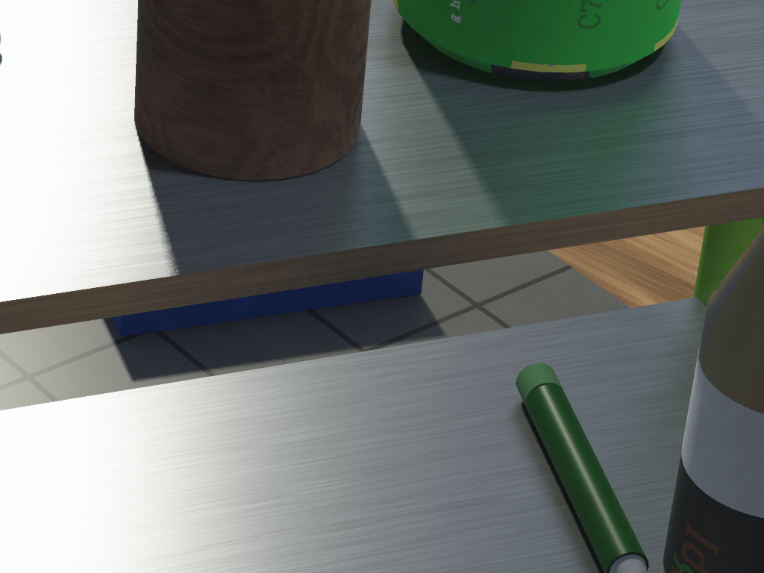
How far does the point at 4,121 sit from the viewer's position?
0.671 metres

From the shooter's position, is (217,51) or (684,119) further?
(684,119)

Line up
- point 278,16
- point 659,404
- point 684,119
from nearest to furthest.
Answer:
1. point 278,16
2. point 684,119
3. point 659,404

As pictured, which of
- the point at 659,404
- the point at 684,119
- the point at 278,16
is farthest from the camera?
the point at 659,404

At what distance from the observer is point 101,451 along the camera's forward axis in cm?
87.1

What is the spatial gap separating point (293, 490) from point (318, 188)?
0.729ft

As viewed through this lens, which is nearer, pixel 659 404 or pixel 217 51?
pixel 217 51

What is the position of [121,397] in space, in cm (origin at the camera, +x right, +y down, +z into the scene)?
(-8.2, 3.5, 89.5)

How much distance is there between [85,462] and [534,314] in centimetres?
18.0

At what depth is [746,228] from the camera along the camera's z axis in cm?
94.6

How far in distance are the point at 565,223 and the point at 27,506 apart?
0.832 feet

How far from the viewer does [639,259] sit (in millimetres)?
1005

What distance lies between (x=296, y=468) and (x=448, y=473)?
47 mm

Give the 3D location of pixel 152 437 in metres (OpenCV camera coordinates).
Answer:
(-0.071, 0.047, 0.879)

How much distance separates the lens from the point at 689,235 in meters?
1.021

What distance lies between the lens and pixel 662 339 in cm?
94.5

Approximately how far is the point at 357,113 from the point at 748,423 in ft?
0.535

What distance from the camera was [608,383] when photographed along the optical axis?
922 mm

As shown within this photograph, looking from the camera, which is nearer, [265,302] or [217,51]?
[217,51]

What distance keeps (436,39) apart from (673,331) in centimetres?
26.9

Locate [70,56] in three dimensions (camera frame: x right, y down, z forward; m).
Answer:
(-0.077, -0.057, 0.700)

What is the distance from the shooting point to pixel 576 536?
2.804 feet

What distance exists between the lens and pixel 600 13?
69.3cm
